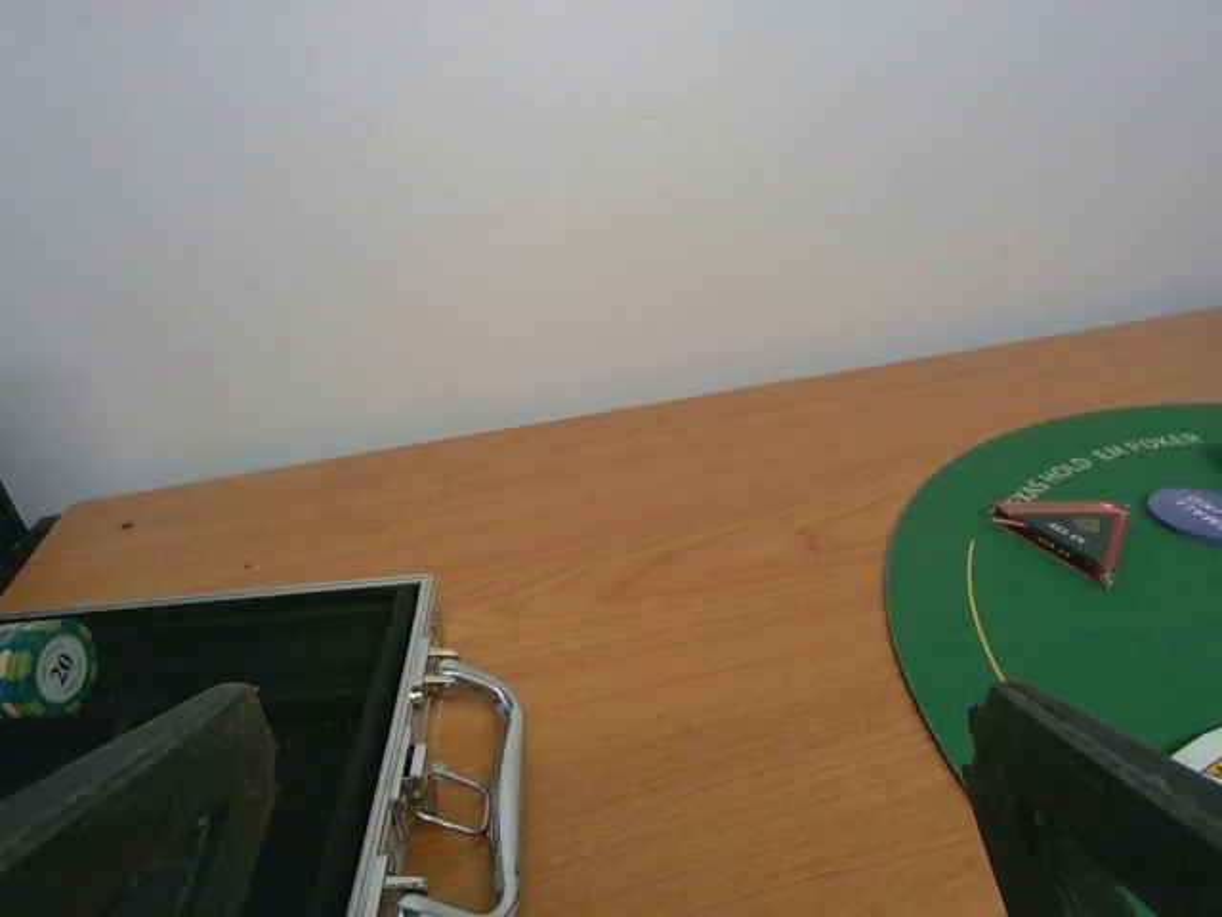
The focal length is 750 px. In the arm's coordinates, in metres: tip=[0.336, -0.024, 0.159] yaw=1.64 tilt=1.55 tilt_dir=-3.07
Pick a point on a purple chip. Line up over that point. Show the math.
Purple chip: at (1190, 511)
Going straight down, the gripper lands: below the picture
Gap right in the picture ≈ 0.287 m
Gap up in the picture ≈ 0.263 m
Picture right, in the arm's axes = (cos(yaw), sin(yaw)) = (cos(1.64), sin(1.64)) = (-0.069, 0.998)
Picture up, in the arm's axes = (-sin(yaw), cos(yaw)) = (-0.998, -0.069)
Move = gap right × picture right + gap up × picture up = 0.287 × (-0.069, 0.998) + 0.263 × (-0.998, -0.069) = (-0.282, 0.268) m
Goal = tip + move = (0.336, -0.024) + (-0.282, 0.268) = (0.054, 0.244) m
Distance to move = √((-0.282)² + 0.268²) = 0.389 m
Lined up before moving (within 0.02 m)? 0.389 ≥ 0.02, so no
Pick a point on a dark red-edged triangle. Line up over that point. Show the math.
Dark red-edged triangle: at (1079, 533)
Going straight down, the gripper lands: below the picture
Gap right in the picture ≈ 0.219 m
Gap up in the picture ≈ 0.243 m
Picture right, in the arm's axes = (cos(yaw), sin(yaw)) = (cos(1.64), sin(1.64)) = (-0.069, 0.998)
Picture up, in the arm's axes = (-sin(yaw), cos(yaw)) = (-0.998, -0.069)
Move = gap right × picture right + gap up × picture up = 0.219 × (-0.069, 0.998) + 0.243 × (-0.998, -0.069) = (-0.258, 0.202) m
Goal = tip + move = (0.336, -0.024) + (-0.258, 0.202) = (0.078, 0.178) m
Distance to move = √((-0.258)² + 0.202²) = 0.328 m
Lined up before moving (within 0.02 m)? 0.328 ≥ 0.02, so no
